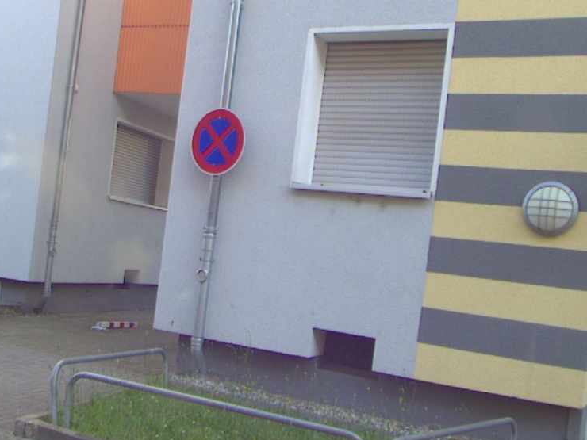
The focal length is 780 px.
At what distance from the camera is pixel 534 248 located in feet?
20.0

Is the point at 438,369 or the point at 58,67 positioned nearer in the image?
the point at 438,369

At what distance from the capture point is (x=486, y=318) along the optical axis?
6.19 metres

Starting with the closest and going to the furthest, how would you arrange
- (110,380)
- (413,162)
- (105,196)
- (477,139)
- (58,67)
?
(477,139) → (413,162) → (110,380) → (58,67) → (105,196)

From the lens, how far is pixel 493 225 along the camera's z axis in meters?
6.26

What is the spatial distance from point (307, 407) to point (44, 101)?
7.09 metres

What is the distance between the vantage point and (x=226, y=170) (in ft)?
23.2

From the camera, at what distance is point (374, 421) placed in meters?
6.35

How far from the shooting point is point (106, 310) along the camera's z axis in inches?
544

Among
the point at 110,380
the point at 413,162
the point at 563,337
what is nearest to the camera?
the point at 563,337

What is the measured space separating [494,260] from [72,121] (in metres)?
8.04

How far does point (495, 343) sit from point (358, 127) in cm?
220

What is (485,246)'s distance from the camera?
20.5ft

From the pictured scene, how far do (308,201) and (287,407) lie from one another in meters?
1.72

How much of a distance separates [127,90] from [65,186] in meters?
2.02

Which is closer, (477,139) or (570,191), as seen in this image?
(570,191)

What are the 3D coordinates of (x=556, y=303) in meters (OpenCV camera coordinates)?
(1.94, 0.61, 6.01)

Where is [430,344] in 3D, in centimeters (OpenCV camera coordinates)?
(108, 97, 634)

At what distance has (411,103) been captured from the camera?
695 cm

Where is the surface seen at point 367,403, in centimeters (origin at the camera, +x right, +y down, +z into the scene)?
(62, 152, 670)

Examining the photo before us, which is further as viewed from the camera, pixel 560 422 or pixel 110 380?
pixel 110 380

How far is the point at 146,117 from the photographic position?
1424 cm

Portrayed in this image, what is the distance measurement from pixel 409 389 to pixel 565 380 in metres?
1.22
